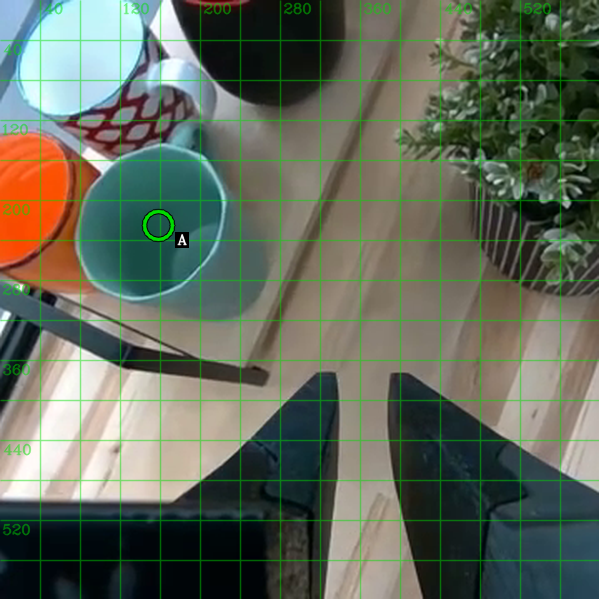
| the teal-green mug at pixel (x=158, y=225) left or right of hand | left |
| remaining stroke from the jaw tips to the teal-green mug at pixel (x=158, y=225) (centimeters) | 24.5 |
